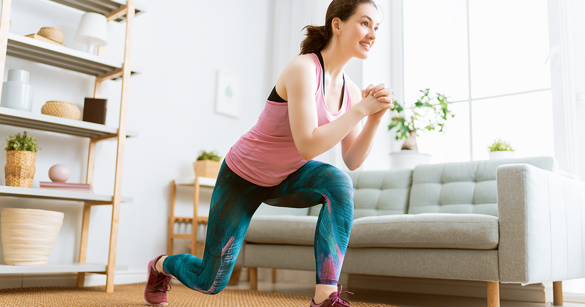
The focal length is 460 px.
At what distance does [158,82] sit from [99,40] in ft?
2.03

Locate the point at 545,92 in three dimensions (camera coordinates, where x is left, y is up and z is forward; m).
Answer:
(-1.73, 0.41, 3.16)

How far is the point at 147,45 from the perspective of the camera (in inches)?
129

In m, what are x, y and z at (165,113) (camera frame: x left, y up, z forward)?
(0.92, 0.29, 3.35)

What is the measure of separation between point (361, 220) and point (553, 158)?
41.1 inches

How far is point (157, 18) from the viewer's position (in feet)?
11.1

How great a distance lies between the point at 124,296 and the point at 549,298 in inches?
86.3

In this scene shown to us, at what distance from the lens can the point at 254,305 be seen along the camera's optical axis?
6.73ft

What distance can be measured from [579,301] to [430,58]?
6.98ft

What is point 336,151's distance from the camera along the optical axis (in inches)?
146

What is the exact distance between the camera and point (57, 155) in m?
2.74

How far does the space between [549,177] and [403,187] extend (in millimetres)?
1010

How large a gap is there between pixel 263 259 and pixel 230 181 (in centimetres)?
131

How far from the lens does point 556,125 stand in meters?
2.90

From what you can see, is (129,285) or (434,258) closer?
(434,258)

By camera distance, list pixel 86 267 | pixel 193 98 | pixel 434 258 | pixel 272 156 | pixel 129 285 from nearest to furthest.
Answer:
pixel 272 156
pixel 434 258
pixel 86 267
pixel 129 285
pixel 193 98

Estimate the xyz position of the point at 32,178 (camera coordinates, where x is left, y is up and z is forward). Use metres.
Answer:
(1.34, -0.13, 2.38)

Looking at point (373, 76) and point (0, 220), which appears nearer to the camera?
point (0, 220)

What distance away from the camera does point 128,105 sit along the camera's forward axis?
3104 mm

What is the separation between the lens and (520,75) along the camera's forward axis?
10.8 feet

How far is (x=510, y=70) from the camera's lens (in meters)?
3.37

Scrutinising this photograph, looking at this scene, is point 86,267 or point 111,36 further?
point 111,36

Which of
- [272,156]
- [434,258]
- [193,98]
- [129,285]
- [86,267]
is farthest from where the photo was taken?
[193,98]
